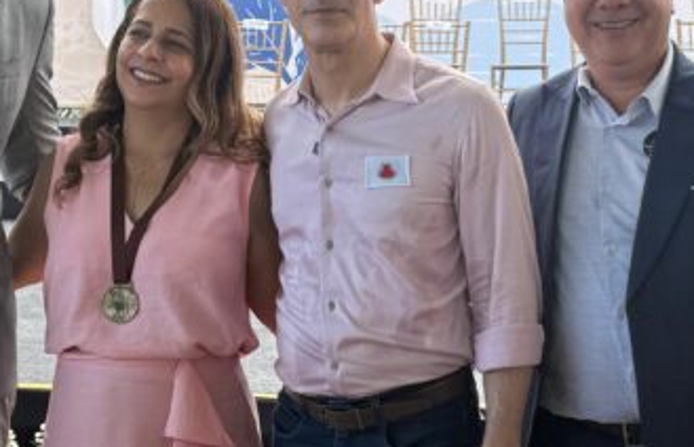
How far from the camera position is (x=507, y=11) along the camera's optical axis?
349 inches

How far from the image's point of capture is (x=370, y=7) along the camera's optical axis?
1878 millimetres

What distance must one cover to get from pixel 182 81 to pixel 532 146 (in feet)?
1.78

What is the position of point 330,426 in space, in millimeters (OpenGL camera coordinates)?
(-24, -294, -1868)

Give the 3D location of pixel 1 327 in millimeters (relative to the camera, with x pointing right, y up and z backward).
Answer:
(-556, -168, -2110)

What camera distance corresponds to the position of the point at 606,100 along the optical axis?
74.9 inches

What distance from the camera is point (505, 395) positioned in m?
1.79

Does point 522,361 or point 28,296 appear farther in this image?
point 28,296

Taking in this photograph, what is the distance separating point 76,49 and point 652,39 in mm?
8098

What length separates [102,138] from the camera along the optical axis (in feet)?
6.60

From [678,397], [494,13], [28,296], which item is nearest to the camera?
[678,397]

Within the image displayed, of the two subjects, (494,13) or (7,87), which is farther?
(494,13)

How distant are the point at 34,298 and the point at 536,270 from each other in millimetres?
4055

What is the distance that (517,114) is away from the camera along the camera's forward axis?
1999 mm

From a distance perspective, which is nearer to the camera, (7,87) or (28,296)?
(7,87)

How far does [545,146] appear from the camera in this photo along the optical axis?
1.92 meters

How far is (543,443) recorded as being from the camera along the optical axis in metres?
1.92

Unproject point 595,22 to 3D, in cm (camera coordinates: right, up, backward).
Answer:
(36, 29, -184)

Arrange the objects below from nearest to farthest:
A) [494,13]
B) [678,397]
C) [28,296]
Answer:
[678,397] < [28,296] < [494,13]

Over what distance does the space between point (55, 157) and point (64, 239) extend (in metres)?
0.16

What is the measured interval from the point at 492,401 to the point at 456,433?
0.09 meters

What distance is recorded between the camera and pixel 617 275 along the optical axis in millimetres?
1838

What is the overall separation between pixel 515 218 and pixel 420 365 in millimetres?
251
